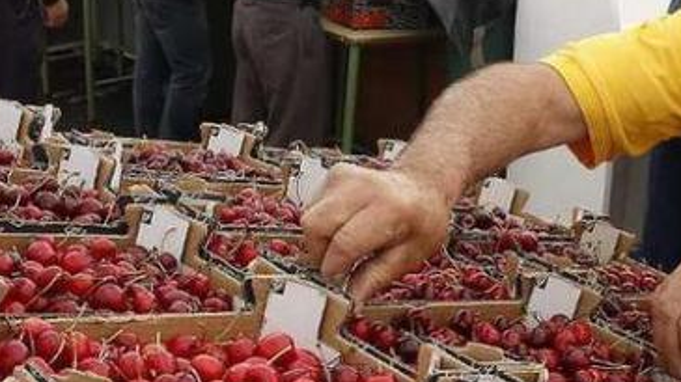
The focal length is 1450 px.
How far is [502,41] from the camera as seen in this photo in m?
7.54

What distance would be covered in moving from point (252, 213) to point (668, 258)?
2.45 metres

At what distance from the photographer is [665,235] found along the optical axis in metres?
5.25

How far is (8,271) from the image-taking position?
2.74 m

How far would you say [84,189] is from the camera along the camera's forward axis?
336 centimetres

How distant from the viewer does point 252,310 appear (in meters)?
2.57

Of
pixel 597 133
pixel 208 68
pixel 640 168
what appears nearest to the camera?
pixel 597 133

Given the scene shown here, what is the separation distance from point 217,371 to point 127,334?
20 centimetres

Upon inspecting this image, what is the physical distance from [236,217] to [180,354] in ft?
2.68

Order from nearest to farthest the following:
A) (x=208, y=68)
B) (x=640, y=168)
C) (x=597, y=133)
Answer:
(x=597, y=133), (x=640, y=168), (x=208, y=68)

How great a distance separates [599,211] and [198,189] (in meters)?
3.16

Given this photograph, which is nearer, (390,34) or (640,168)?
(640,168)

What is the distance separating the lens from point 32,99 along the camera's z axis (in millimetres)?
7090

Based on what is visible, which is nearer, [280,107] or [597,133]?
[597,133]

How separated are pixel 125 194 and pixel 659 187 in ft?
8.43

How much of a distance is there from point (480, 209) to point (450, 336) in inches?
43.2

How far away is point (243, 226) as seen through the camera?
10.3ft

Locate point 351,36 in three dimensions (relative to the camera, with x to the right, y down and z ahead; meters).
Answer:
(0.06, -0.81, 7.61)

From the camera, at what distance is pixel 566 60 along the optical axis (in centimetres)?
276

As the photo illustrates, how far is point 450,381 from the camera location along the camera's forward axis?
2151 mm

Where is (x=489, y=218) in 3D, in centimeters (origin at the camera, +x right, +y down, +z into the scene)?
(38, 7, 364)

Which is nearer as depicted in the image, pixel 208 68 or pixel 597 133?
pixel 597 133

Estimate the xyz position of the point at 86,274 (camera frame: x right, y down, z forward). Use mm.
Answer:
(-459, 152, 2673)
